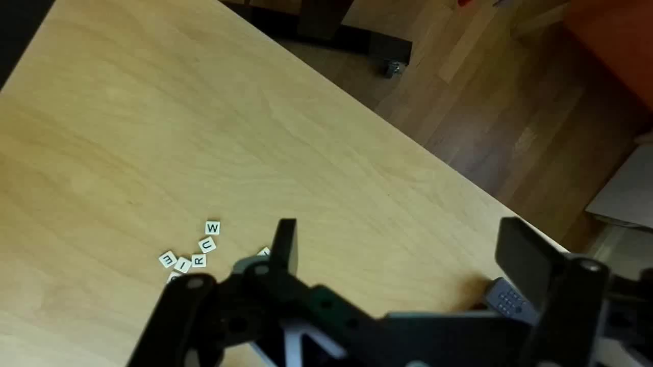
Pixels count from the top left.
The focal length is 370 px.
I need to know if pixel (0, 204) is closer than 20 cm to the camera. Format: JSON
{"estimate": false}

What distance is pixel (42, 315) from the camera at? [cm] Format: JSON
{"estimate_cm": 51.5}

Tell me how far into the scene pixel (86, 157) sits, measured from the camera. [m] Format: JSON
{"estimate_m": 0.497}

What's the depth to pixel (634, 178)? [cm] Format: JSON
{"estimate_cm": 143.8}

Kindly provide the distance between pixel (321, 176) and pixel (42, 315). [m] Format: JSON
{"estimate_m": 0.429}

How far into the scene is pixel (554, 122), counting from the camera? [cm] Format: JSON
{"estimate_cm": 146.2}

